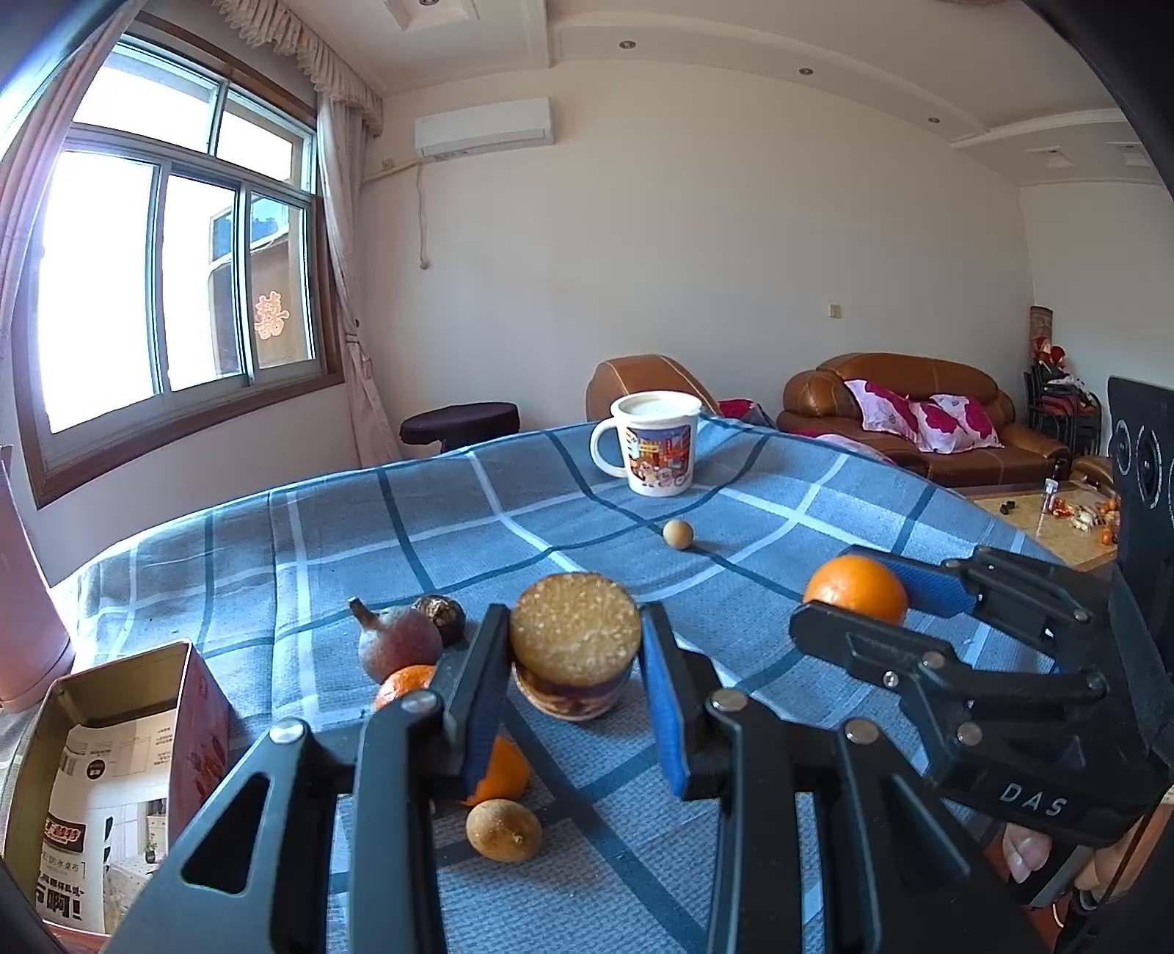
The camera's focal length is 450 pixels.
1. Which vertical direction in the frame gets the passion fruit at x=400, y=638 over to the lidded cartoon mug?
up
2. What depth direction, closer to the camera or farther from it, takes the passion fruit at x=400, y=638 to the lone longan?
farther
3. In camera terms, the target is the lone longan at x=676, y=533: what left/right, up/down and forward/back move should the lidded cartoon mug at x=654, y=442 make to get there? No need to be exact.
right 0 cm, down 9 cm and back 9 cm
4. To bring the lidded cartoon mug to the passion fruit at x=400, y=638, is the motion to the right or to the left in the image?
left
